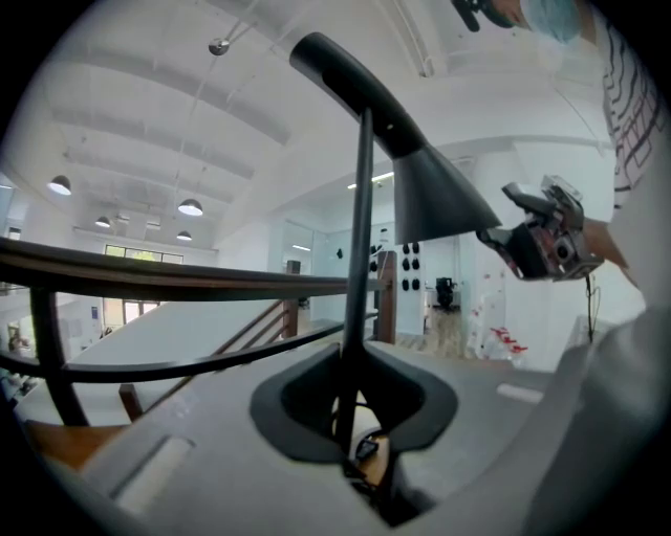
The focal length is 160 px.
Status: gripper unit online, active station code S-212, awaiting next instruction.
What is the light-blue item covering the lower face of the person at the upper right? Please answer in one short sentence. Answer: It is a face mask.
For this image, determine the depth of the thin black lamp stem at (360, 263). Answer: 10cm
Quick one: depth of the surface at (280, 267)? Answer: 315cm
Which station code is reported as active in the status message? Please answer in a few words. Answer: Station code S-212.
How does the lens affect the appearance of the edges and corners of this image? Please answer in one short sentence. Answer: The wide-angle lens bends straight lines and leaves the corners dark.
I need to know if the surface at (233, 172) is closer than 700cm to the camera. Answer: Yes
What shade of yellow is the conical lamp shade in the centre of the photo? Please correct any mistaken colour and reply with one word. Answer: Black.
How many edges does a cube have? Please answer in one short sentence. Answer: A cube has twelve edges.
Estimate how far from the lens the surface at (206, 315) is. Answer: 131cm
